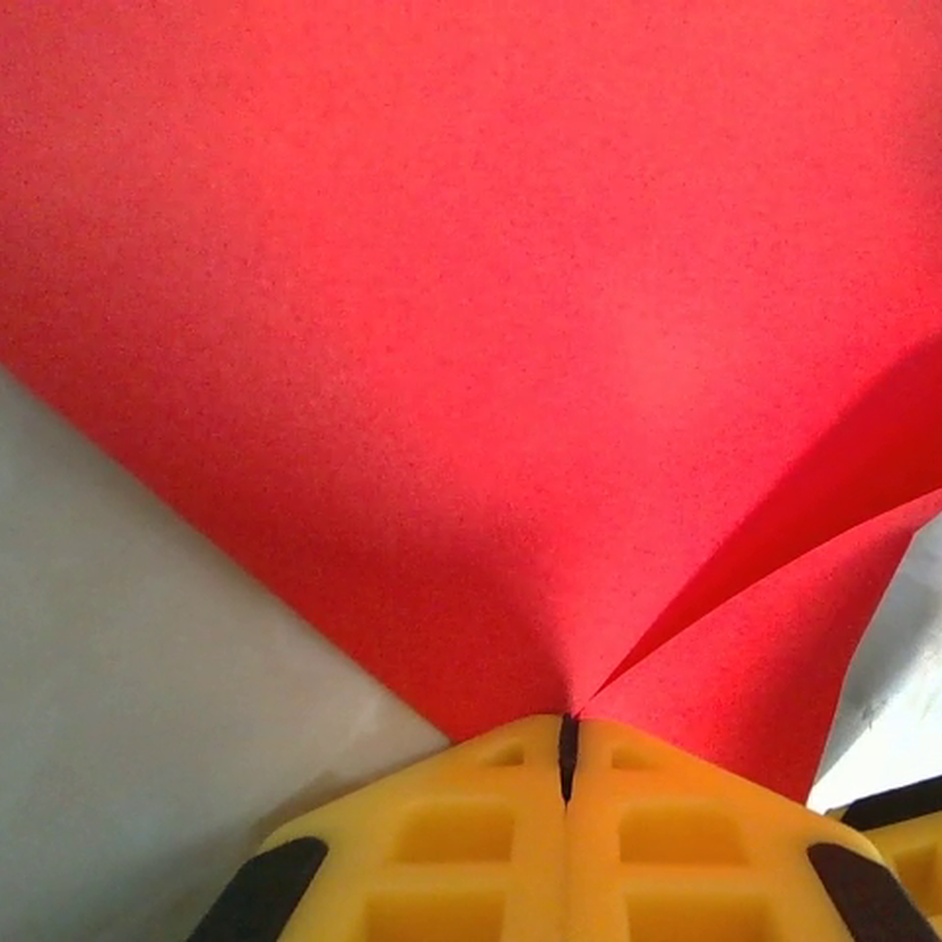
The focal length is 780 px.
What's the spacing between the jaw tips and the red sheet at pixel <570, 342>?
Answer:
Roughly 0.052 m
